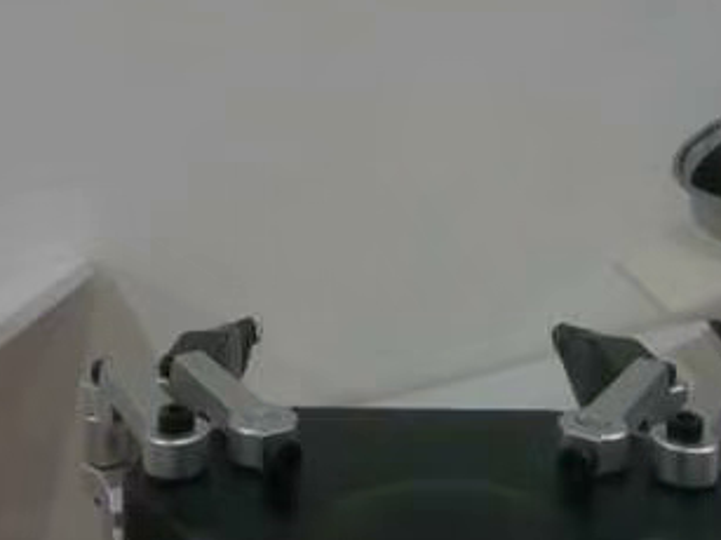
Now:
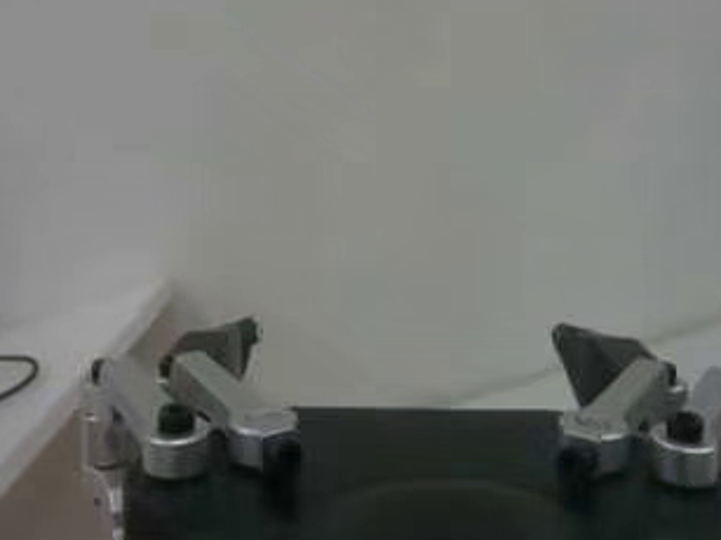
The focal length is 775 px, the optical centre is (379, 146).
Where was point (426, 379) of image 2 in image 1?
[343, 373]
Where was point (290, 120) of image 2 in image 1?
[225, 103]
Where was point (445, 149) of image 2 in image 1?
[376, 141]
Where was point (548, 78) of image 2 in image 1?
[480, 78]
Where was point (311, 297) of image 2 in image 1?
[233, 283]
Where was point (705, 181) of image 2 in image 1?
[626, 189]
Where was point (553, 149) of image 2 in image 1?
[481, 148]
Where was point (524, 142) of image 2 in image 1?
[454, 139]
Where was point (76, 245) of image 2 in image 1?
out of view
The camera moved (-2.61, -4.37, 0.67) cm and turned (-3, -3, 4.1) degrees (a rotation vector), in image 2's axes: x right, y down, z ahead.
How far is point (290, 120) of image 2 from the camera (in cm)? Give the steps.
In image 1: (225, 103)
Lens distortion: small
With the camera's turn undone = (225, 103) rotated by (3, 3, -4.1) degrees = (262, 72)
Disparity in y = 72 - 120 = -48 px
Pixels from centre = 72 - 146 = -74 px
Depth = (focal length · move down - pixels from centre · move ahead) / disparity = (775 · (-4.37) - (-74) · 0.67) / (-48) = (-3386.75 - (-49.58)) / (-48) = -3337.17 / (-48) = 69.5 cm
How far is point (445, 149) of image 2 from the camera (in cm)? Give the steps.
In image 1: (376, 141)
Lens distortion: small
With the camera's turn undone = (376, 141) rotated by (3, 3, -4.1) degrees = (415, 99)
Disparity in y = 99 - 149 = -50 px
Pixels from centre = 99 - 146 = -47 px
Depth = (focal length · move down - pixels from centre · move ahead) / disparity = (775 · (-4.37) - (-47) · 0.67) / (-50) = (-3386.75 - (-31.49)) / (-50) = -3355.26 / (-50) = 67.1 cm
